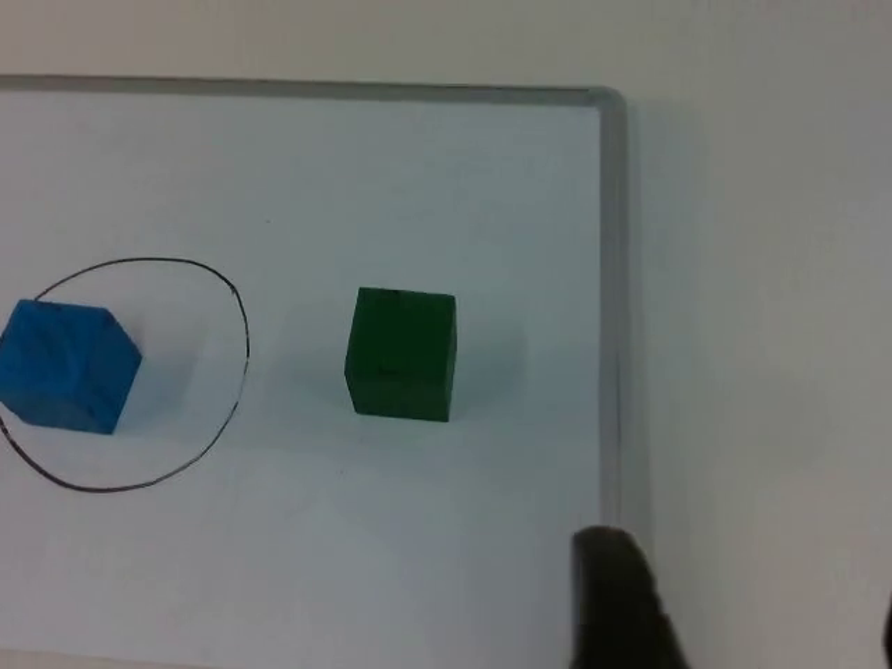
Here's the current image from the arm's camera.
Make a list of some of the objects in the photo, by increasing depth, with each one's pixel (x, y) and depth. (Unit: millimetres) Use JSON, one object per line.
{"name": "green cube", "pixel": [402, 350], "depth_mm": 407}
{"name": "blue cube", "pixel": [63, 365], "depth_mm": 414}
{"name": "whiteboard", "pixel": [315, 533], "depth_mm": 419}

